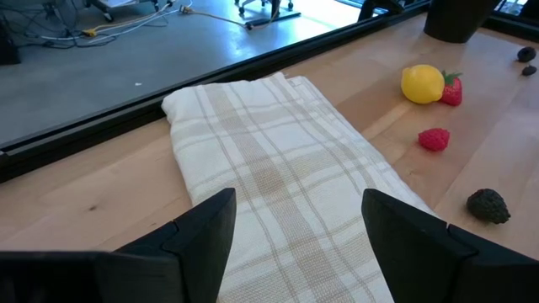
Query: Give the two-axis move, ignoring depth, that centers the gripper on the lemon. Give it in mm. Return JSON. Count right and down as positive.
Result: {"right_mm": 168, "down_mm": -25}
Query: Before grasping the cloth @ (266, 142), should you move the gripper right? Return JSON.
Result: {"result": false}
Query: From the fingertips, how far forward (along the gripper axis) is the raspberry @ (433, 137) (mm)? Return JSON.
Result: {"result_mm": 167}
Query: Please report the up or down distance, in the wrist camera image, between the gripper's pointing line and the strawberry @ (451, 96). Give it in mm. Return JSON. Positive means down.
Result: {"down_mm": -8}
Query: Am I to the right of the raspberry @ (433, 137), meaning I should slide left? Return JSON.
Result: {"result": false}
